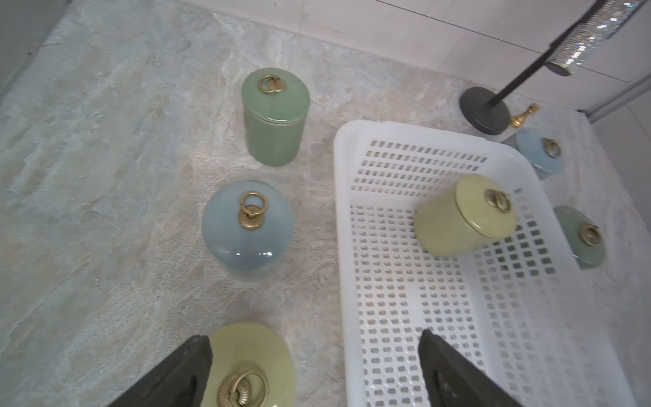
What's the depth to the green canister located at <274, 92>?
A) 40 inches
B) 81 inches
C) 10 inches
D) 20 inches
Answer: C
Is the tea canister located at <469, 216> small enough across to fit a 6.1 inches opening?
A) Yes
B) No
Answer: A
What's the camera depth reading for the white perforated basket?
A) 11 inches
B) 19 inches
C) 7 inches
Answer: A
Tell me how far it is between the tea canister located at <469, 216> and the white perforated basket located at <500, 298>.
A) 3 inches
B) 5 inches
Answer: B
